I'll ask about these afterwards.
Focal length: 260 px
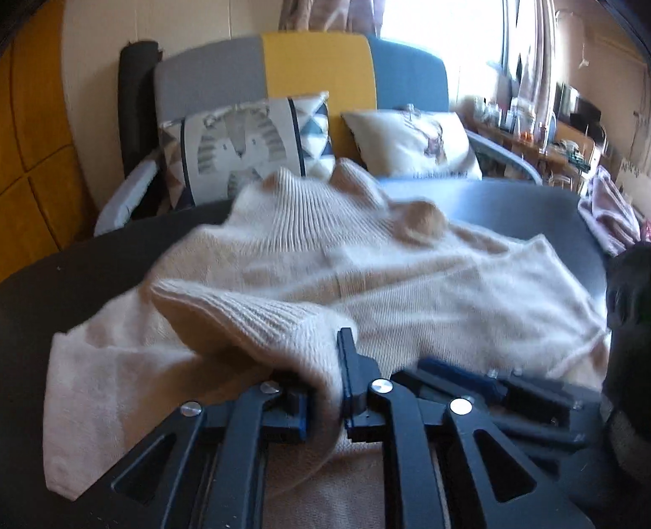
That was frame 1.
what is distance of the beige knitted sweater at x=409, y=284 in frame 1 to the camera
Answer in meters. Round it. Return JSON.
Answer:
{"estimate_m": 0.20}
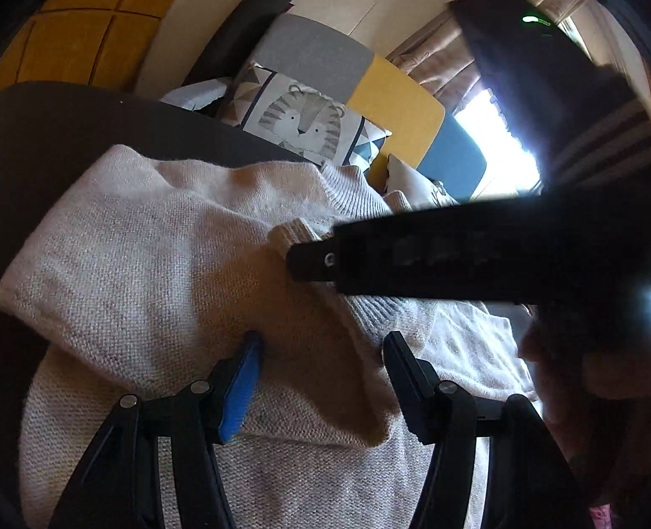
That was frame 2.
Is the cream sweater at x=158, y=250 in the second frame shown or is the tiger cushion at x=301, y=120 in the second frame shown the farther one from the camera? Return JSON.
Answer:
{"estimate": "tiger cushion"}
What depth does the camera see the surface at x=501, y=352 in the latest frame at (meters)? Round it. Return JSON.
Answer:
{"estimate_m": 0.26}
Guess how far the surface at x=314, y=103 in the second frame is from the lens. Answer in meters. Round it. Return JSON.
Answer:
{"estimate_m": 0.66}
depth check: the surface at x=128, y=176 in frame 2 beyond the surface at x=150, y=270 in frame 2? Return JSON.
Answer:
{"estimate": true}
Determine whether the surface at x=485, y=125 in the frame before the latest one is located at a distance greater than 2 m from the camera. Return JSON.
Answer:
{"estimate": false}
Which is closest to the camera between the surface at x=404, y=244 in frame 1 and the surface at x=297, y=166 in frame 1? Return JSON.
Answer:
{"estimate": "surface at x=404, y=244 in frame 1"}
